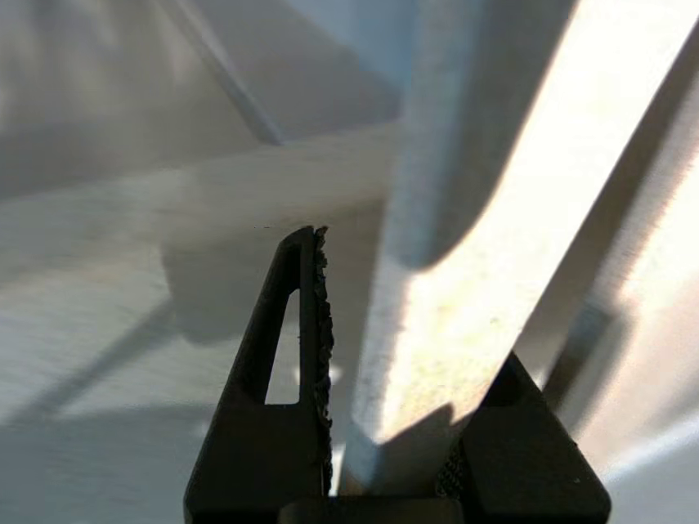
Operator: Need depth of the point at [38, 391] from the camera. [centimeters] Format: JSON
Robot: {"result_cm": 15.1}
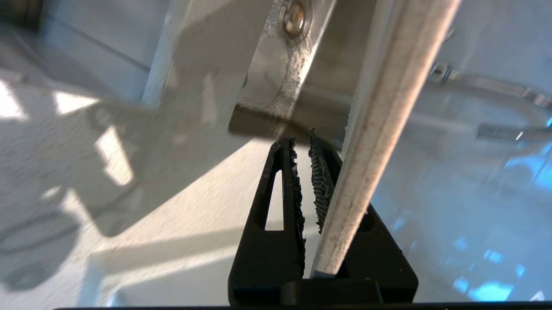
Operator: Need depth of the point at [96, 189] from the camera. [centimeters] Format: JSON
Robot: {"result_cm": 28.0}
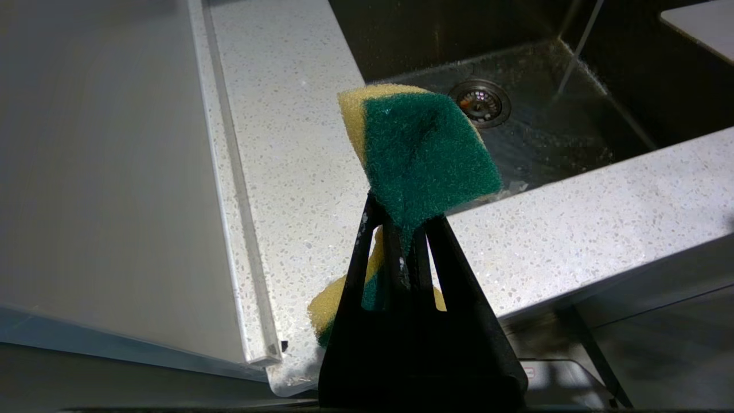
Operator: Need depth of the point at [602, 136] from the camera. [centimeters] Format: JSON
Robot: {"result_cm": 66.7}
